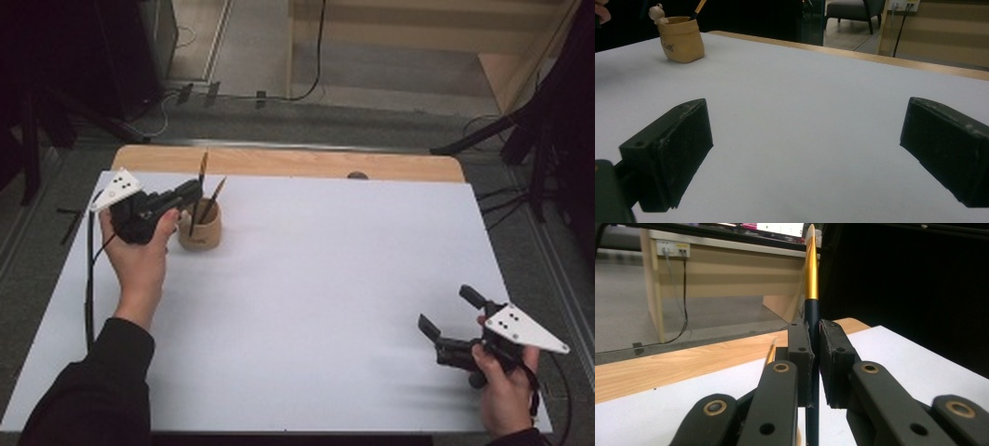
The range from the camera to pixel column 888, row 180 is 17.0 centimeters.
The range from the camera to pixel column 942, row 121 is 6.5 centimeters.
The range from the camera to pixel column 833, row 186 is 16.9 centimeters.
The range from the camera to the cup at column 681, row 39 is 38.9 centimeters.
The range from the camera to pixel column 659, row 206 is 6.3 centimeters.
